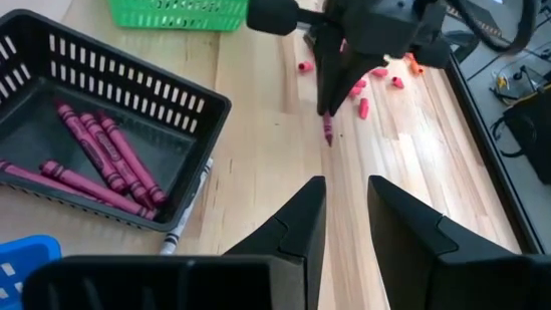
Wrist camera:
Input: Sweeping sideways from the photo's centre, which direction gets you to the green tray at pixel <146, 7> before you hit the edge, left or right?
Output: left
Input: If the photo were cut vertically halfway between the magenta crayon at pixel <52, 169> and the pink crayon at pixel <139, 193>, would the magenta crayon at pixel <52, 169> be on the right or left piece?
Output: left
Input: Which border of the frame, right or left, lies furthest from the magenta crayon at pixel <52, 169>?
Output: right
Input: After a pan to centre the green tray at pixel <146, 7> that goes twice as far as needed, on which side of centre does the green tray at pixel <146, 7> end up, right or left?
Output: right
Input: Turning the picture 90 degrees anticlockwise into portrait, which half would hold the pink crayon at pixel <139, 193>, the top or bottom?
Output: bottom
